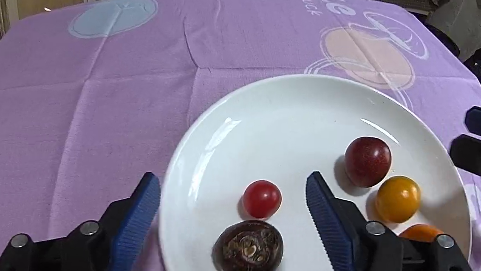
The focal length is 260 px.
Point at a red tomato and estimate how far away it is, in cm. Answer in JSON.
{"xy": [261, 198], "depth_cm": 16.8}
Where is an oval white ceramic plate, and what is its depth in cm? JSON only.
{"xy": [280, 128], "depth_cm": 23.4}
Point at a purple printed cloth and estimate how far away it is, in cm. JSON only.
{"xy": [87, 98], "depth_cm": 26.5}
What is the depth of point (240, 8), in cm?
42.9
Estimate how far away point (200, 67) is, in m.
0.309
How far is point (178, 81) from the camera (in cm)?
29.1
